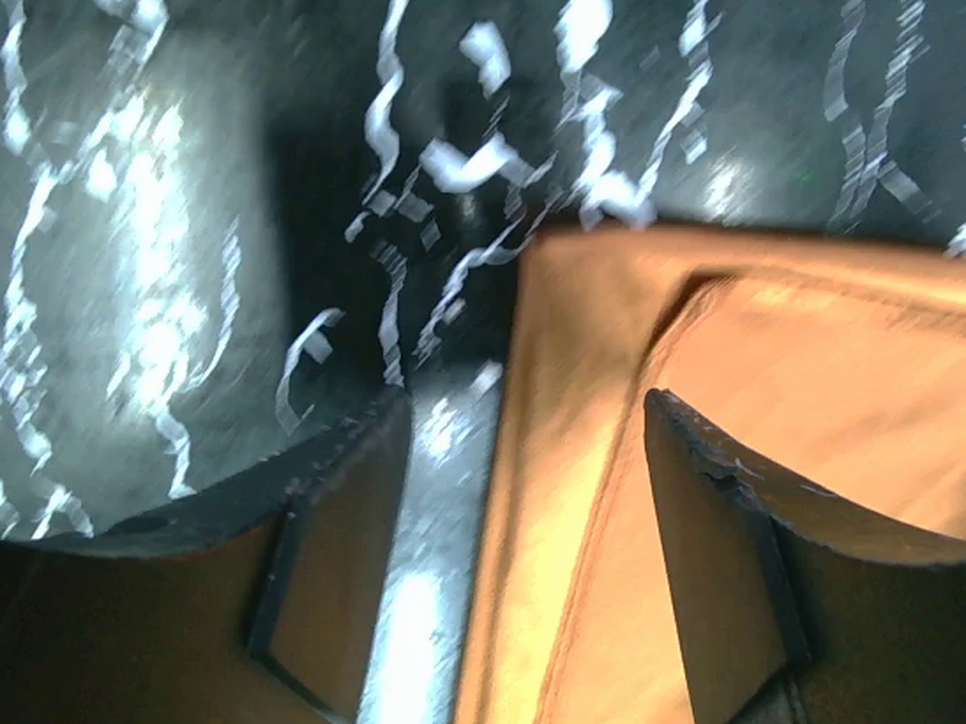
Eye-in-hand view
**Left or right of the claw is the large orange-brown soft cloth napkin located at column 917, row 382? Answer in JSON.**
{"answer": "right"}

**Tell me whether the jaws would still fall short of the large orange-brown soft cloth napkin once pushed 4 centimeters along their axis. Answer in JSON.**
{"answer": false}

